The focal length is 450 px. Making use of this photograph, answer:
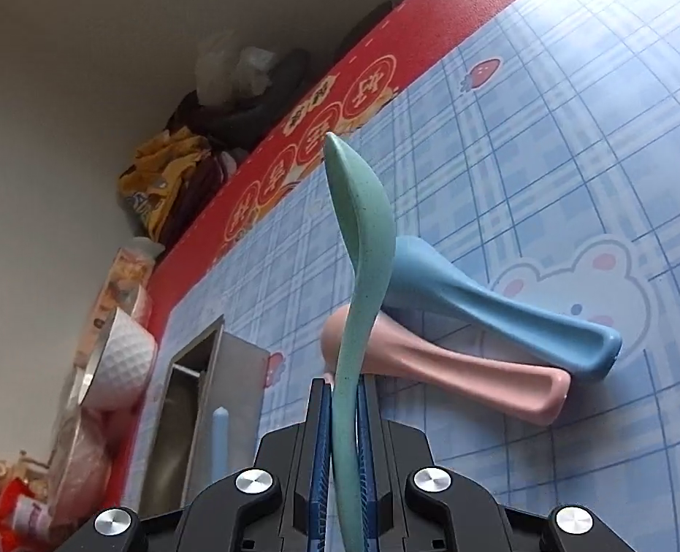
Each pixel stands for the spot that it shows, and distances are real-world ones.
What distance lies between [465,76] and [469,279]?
0.15m

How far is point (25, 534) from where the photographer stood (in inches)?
18.94

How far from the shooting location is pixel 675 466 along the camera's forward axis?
3.26 inches

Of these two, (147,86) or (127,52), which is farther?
(147,86)

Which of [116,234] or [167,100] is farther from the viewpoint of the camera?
[167,100]

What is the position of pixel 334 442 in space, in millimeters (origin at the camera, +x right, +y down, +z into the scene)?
(-1, 41, 105)

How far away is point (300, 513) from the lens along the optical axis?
0.07m

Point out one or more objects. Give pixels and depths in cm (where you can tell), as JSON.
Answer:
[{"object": "green spoon", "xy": [358, 269]}, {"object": "pink spoon", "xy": [459, 372], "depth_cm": 15.2}, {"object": "checked mat", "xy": [605, 152], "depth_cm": 14.6}]

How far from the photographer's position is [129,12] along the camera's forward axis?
3.507ft

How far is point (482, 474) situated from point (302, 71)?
108.6cm

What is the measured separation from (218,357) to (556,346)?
0.19 m

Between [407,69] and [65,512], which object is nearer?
[407,69]

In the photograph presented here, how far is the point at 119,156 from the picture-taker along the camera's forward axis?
1124 mm

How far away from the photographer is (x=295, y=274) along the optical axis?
0.31m

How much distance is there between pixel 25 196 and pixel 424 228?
41.80 inches

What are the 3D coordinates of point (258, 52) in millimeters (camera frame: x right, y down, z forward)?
(-195, -535, 973)

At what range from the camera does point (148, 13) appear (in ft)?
3.52

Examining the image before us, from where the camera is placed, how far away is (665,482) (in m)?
0.08
